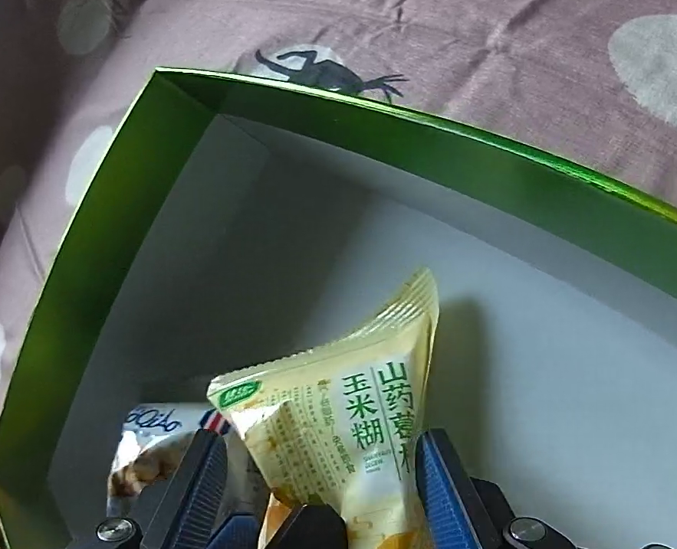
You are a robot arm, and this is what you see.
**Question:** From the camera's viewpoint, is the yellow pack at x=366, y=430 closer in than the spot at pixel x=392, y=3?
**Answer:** yes

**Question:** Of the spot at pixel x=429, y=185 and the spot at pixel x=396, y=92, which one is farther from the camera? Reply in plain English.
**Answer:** Between the spot at pixel x=429, y=185 and the spot at pixel x=396, y=92, the one that lies farther from the camera is the spot at pixel x=396, y=92.

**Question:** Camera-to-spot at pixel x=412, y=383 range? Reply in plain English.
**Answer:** The spot at pixel x=412, y=383 has a depth from the camera of 4.6 inches.

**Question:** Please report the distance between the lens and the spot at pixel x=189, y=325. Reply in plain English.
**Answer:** The spot at pixel x=189, y=325 lies at roughly 8.1 inches from the camera.

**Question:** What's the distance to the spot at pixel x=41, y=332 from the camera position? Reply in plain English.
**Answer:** The camera sees the spot at pixel x=41, y=332 at a depth of 6.5 inches.

